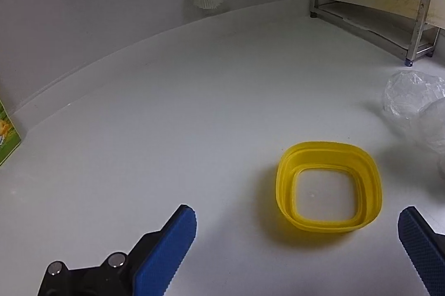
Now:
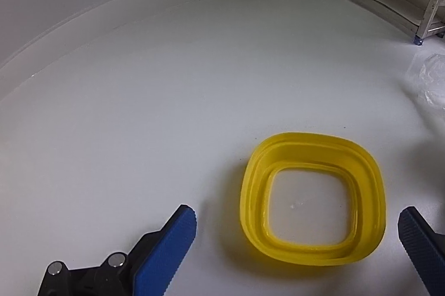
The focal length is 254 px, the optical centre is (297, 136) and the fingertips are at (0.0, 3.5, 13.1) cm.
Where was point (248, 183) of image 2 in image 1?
[280, 179]
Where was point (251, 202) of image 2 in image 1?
[282, 195]
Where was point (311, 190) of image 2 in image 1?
[327, 184]
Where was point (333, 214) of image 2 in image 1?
[344, 201]
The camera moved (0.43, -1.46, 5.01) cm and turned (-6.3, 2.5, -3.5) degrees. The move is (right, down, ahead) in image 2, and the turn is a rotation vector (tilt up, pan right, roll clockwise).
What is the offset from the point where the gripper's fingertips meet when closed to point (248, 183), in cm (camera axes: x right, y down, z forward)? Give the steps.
Same point in image 1: (280, 179)
Lens distortion: small
Without the rotation = (280, 179) rotated by (6.3, -2.5, 3.5) degrees = (267, 149)
Parallax in y = 149 - 183 = -34 px
Pixels from centre = 149 - 136 = 13 px
Depth = (focal length · move down - pixels from centre · move ahead) / parallax = (254 · (-1.46) - 13 · 5.01) / (-34) = (-370.84 - 65.13) / (-34) = -435.97 / (-34) = 12.8 cm
Right of the camera = (x - centre x) · depth / focal length = (248 - 297) · 12.8 / 254 = -2.5 cm
Down from the camera = (y - centre y) · depth / focal length = (183 - 136) · 12.8 / 254 = 2.4 cm
Offset = (right, down, depth) - fingertips = (-2.5, 2.4, 12.8) - (0.0, 3.5, 13.1) = (-2.5, -1.1, -0.3) cm
Would closing now pinch that exact spot? maybe
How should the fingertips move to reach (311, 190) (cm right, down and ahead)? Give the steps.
Same point in image 1: (327, 184)
Lens distortion: small
Without the rotation = (327, 184) rotated by (6.3, -2.5, 3.5) degrees = (313, 157)
Parallax in y = 157 - 190 = -33 px
Pixels from centre = 157 - 136 = 21 px
Depth = (focal length · move down - pixels from centre · move ahead) / parallax = (254 · (-1.46) - 21 · 5.01) / (-33) = (-370.84 - 105.21) / (-33) = -476.05 / (-33) = 14.4 cm
Right of the camera = (x - centre x) · depth / focal length = (311 - 297) · 14.4 / 254 = 0.8 cm
Down from the camera = (y - centre y) · depth / focal length = (190 - 136) · 14.4 / 254 = 3.1 cm
Offset = (right, down, depth) - fingertips = (0.8, 3.1, 14.4) - (0.0, 3.5, 13.1) = (0.8, -0.4, 1.3) cm
Would closing now pinch that exact spot? maybe
